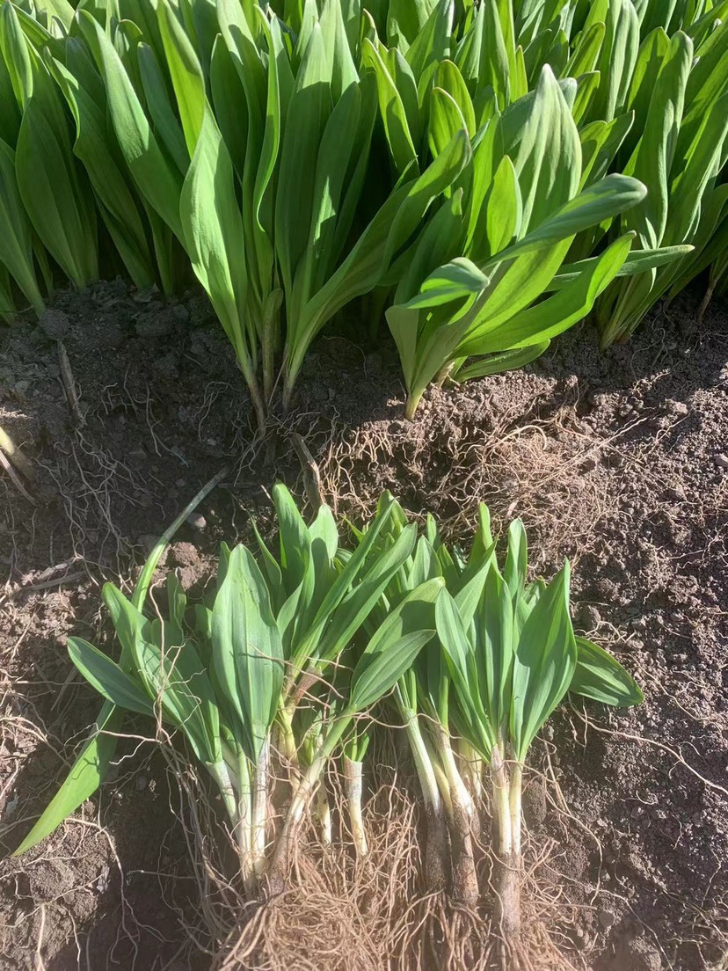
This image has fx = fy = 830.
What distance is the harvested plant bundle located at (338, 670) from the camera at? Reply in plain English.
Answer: About 585 millimeters from the camera.
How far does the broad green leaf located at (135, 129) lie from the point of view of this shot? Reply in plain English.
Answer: 553 millimeters from the camera.
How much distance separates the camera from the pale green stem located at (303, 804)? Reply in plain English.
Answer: Estimated at 553 millimeters.
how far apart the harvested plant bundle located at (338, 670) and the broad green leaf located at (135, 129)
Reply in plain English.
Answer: It's about 393 millimeters.
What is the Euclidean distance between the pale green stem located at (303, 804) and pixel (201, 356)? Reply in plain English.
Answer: About 338 millimeters apart.
